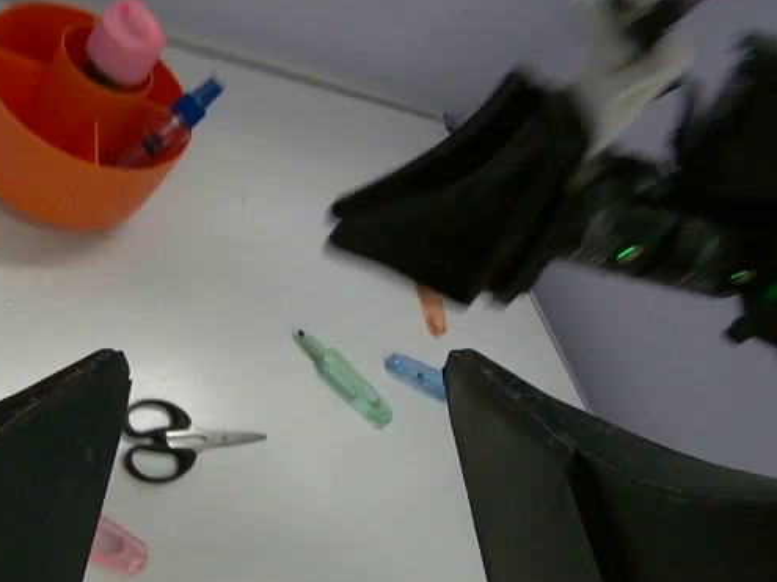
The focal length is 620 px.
Would it be wrong to say the scissors is in the left half of the picture?
(A) no
(B) yes
Answer:
A
Moving the orange tub at (x=51, y=167) which way, right or left, would make it less off-centre in the picture?
(A) left
(B) right
Answer:
B
